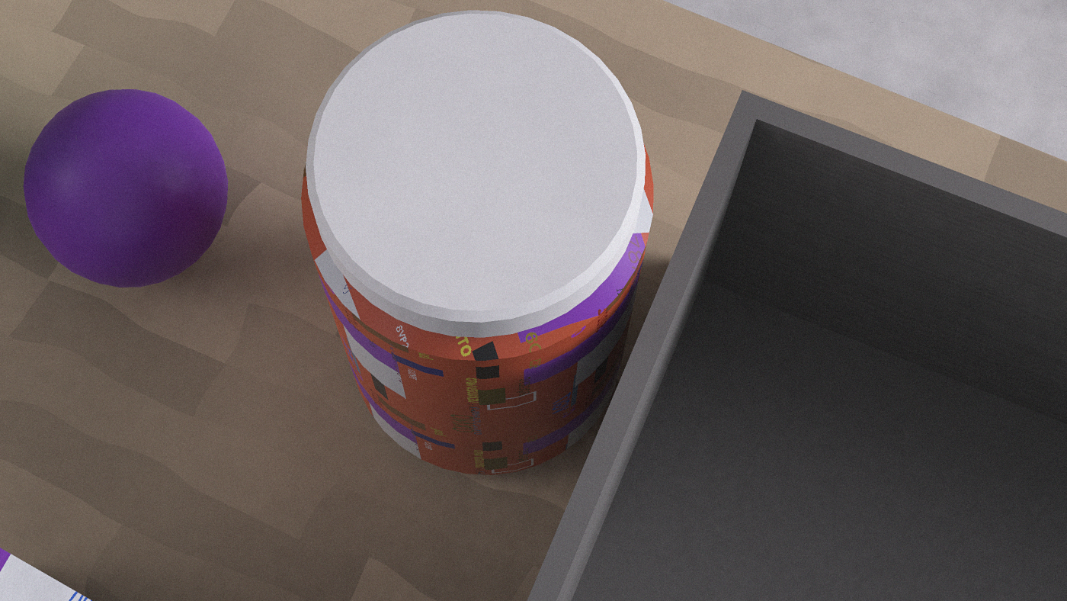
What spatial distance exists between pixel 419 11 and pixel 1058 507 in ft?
0.843

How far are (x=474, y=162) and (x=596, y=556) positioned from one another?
159 mm

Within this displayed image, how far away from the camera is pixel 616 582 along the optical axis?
1.537 ft

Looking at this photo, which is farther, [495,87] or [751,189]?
[751,189]

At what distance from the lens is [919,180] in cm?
38.4

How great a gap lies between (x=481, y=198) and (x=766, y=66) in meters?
0.201

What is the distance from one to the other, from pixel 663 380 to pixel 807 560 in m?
0.069

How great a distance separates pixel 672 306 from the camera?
373 millimetres

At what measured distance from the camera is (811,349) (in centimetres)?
49.2

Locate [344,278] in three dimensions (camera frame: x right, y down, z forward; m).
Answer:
(-0.043, -0.005, 0.366)

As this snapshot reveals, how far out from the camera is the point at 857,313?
0.473 meters

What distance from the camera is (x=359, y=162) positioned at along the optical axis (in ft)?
1.172

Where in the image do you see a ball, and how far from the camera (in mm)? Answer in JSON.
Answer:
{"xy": [126, 188], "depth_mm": 450}

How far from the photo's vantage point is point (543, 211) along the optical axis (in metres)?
0.354

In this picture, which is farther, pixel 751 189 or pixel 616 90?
pixel 751 189

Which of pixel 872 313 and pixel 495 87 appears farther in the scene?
pixel 872 313

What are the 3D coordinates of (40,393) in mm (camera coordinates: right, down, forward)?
(-151, 28, 488)

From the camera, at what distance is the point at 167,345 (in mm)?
494
